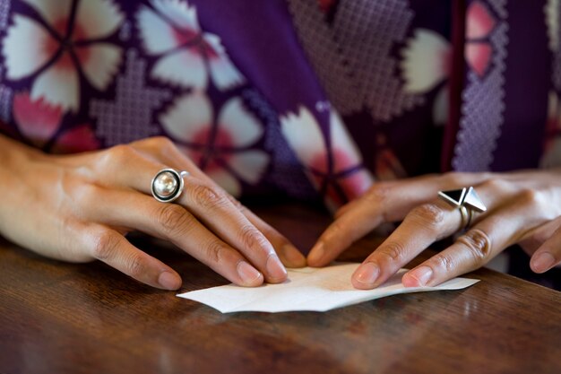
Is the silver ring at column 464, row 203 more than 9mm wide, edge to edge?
yes
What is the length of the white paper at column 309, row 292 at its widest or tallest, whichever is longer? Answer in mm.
131
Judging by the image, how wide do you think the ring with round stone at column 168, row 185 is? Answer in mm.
20
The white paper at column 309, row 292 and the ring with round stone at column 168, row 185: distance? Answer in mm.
89
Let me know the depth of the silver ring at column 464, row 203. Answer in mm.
531
